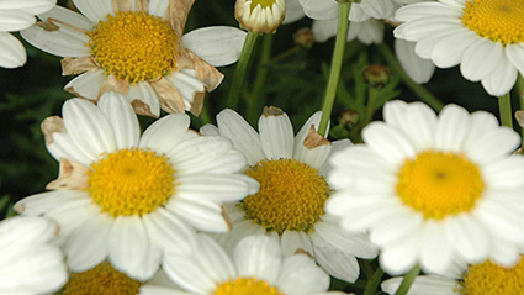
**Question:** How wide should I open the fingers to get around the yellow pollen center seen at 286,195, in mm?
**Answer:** 15

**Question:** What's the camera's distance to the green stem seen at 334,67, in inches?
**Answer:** 10.6

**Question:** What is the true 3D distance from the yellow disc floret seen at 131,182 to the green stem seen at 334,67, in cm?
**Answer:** 4.1

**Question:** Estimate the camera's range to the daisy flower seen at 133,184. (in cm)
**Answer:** 26.2

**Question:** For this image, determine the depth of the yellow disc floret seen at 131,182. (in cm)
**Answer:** 26.3

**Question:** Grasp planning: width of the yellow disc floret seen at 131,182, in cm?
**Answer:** 1.5

